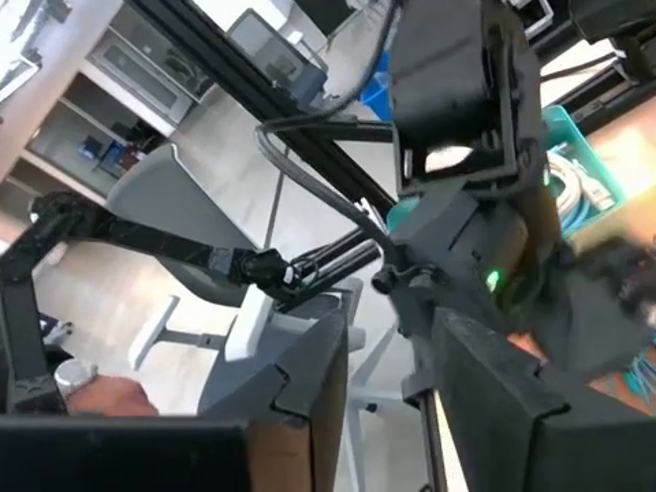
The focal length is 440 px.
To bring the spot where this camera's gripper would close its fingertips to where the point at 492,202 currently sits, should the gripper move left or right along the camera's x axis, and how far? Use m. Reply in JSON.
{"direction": "right", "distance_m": 0.070}

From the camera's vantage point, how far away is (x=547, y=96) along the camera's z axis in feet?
1.979

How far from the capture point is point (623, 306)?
243 millimetres

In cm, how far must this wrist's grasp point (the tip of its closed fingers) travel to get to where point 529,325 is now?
17.7

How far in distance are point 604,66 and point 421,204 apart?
494mm

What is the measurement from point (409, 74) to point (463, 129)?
42 mm

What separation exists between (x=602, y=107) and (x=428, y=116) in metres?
0.391

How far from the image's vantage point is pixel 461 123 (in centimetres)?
22.7

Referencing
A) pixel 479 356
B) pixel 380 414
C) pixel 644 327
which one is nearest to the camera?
pixel 479 356

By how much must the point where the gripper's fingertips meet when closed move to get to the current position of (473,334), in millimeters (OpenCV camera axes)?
(14, -2, -22)

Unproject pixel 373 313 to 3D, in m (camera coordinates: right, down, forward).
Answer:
(0.187, 0.273, 1.773)

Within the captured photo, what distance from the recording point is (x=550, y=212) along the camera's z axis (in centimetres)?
25.1

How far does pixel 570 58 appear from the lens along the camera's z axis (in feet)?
2.005

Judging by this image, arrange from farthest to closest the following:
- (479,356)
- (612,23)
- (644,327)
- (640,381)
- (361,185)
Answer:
(361,185) > (612,23) > (640,381) > (644,327) > (479,356)

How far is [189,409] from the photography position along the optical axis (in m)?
2.572

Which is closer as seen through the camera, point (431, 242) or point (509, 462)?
point (509, 462)

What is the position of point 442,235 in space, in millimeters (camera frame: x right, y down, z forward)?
(54, -5, 207)

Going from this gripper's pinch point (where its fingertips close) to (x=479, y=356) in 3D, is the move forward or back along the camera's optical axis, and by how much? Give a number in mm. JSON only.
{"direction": "back", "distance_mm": 32}

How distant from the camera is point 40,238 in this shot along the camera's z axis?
527mm

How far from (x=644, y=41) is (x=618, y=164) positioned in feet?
0.430

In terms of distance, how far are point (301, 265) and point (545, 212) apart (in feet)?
1.796

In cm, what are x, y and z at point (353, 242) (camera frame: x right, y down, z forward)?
(4.3, -0.6, 73.3)

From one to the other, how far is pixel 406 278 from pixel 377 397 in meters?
1.394

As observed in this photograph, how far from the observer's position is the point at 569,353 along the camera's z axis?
0.769 ft

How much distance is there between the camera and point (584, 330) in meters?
0.238

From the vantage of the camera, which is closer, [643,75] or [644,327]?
[644,327]

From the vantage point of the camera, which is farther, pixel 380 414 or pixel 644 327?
pixel 380 414
